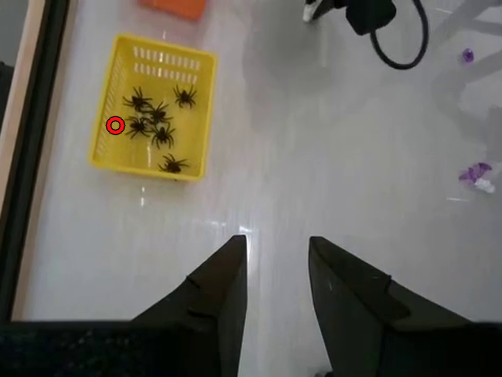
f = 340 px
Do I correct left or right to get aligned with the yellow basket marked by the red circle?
Left
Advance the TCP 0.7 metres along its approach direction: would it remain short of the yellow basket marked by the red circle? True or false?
False
